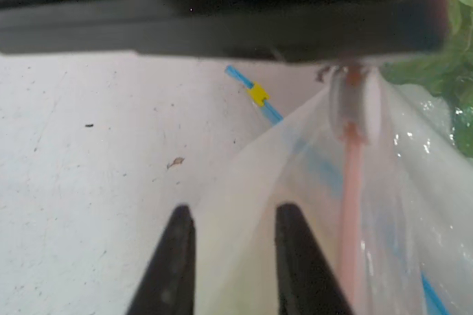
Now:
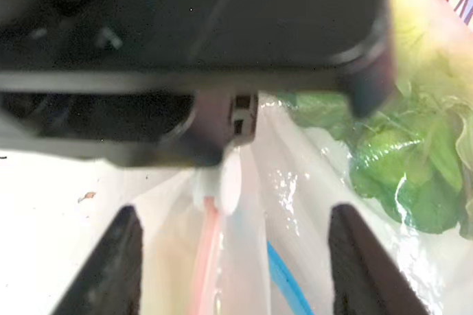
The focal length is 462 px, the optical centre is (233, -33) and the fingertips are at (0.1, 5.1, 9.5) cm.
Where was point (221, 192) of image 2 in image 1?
[365, 117]
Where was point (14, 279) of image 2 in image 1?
[111, 247]
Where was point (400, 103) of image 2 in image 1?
out of view
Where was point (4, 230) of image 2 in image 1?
[96, 199]
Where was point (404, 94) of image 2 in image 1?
out of view
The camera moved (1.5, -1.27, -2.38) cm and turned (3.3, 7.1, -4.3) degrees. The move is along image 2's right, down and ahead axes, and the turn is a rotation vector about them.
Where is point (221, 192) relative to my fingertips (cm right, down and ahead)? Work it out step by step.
In image 1: (365, 117)
Lens distortion: small
Without the rotation = (365, 117) rotated by (-3.3, -7.1, 4.3) degrees = (295, 150)
Disparity in x = 295 - 221 = 74 px
Pixels from centre = 295 - 233 = 62 px
Depth = (focal length × move right - pixels from centre × move ahead) / disparity = (462 × 1.5 - 62 × (-2.38)) / 74 = (693 - (-147.56)) / 74 = 840.56 / 74 = 11.4 cm
Right of the camera ≈ -0.3 cm
Down from the camera ≈ 5.2 cm
Offset = (right, down, depth) - fingertips = (-0.3, 5.2, 11.4) - (0.1, 5.1, 9.5) = (-0.4, 0.1, 1.9) cm
Between the fingers? no
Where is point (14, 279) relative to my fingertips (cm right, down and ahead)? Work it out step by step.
In image 1: (111, 247)
Lens distortion: small
Without the rotation = (111, 247) rotated by (-3.3, -7.1, 4.3) degrees = (17, 286)
Disparity in y = 286 - 279 = 7 px, too small to triangulate
Depth by eye ≈ 24.6 cm
Right of the camera ≈ -11.7 cm
Down from the camera ≈ 15.6 cm
Offset = (right, down, depth) - fingertips = (-11.7, 15.6, 24.6) - (0.1, 5.1, 9.5) = (-11.8, 10.5, 15.1) cm
Between the fingers? no
